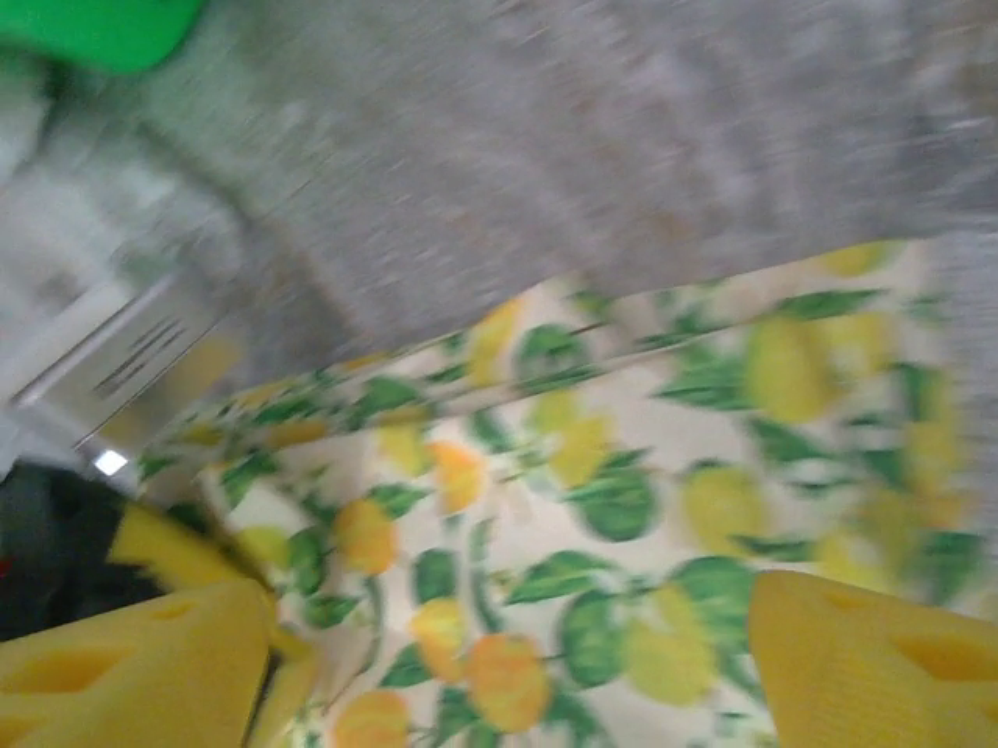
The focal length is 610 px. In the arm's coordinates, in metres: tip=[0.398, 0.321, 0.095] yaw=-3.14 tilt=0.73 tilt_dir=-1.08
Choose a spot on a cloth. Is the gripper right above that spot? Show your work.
Cloth: pixel (518, 518)
Going straight down, the gripper lands at: (602, 562)
Gap right in the picture ≈ -0.021 m
Gap up in the picture ≈ 0.011 m
Picture right, in the arm's axes = (cos(yaw), sin(yaw)) = (cos(-3.14), sin(-3.14)) = (-1.000, -0.002)
Picture up, in the arm's axes = (-sin(yaw), cos(yaw)) = (0.002, -1.000)
Move = gap right · picture right + gap up · picture up = -0.021 · (-1.000, -0.002) + 0.011 · (0.002, -1.000) = (0.021, -0.011) m
Target = tip + move = (0.398, 0.321) + (0.021, -0.011) = (0.419, 0.310) m
Distance to move = √(0.021² + (-0.011)²) = 0.024 m
Lined up (within 0.02 m)? 0.024 ≥ 0.02, so no
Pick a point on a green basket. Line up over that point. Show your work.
Green basket: pixel (113, 35)
Going straight down, the gripper lands at: (602, 562)
Gap right in the picture ≈ -0.178 m
Gap up in the picture ≈ 0.193 m
Picture right, in the arm's axes = (cos(yaw), sin(yaw)) = (cos(-3.14), sin(-3.14)) = (-1.000, -0.002)
Picture up, in the arm's axes = (-sin(yaw), cos(yaw)) = (0.002, -1.000)
Move = gap right · picture right + gap up · picture up = -0.178 · (-1.000, -0.002) + 0.193 · (0.002, -1.000) = (0.178, -0.193) m
Target = tip + move = (0.398, 0.321) + (0.178, -0.193) = (0.576, 0.128) m
Distance to move = √(0.178² + (-0.193)²) = 0.263 m
Already lined up (within 0.02 m)? 0.263 ≥ 0.02, so no
